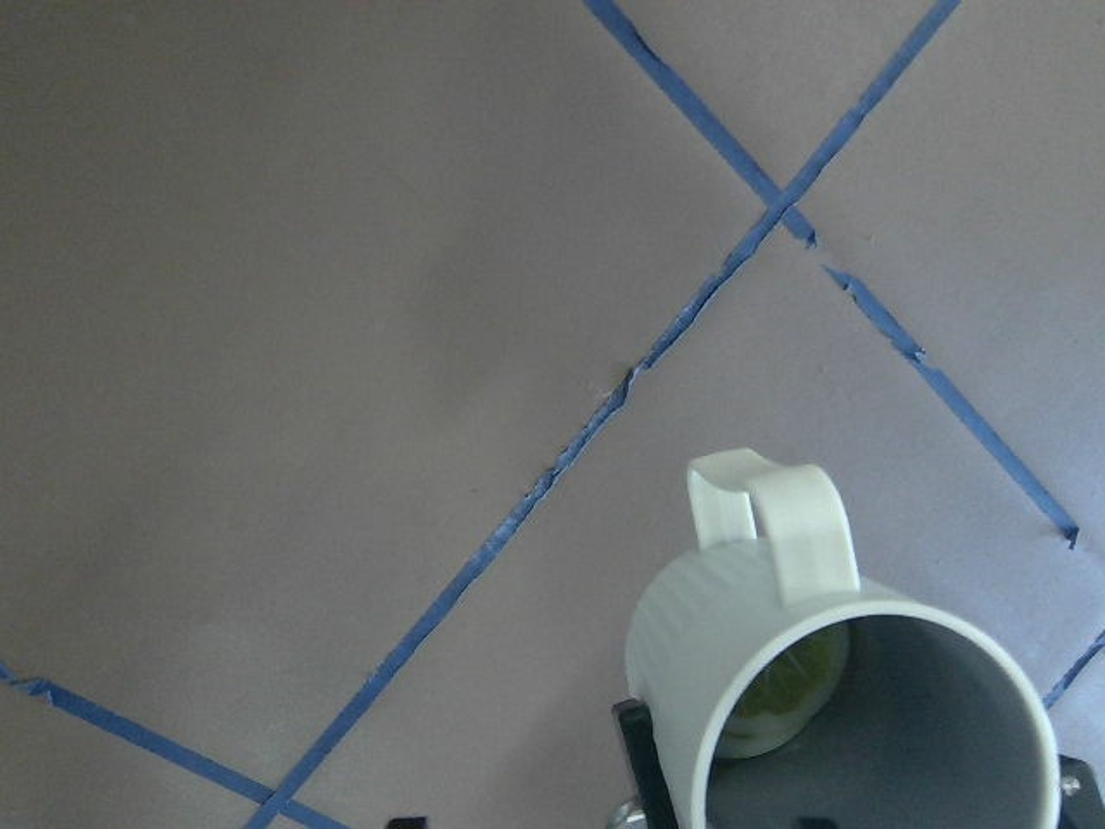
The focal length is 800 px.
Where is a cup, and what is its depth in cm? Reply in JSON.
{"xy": [922, 689], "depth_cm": 20.0}
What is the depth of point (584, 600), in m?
0.429
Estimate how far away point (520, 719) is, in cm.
43.9
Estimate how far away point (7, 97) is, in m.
0.308
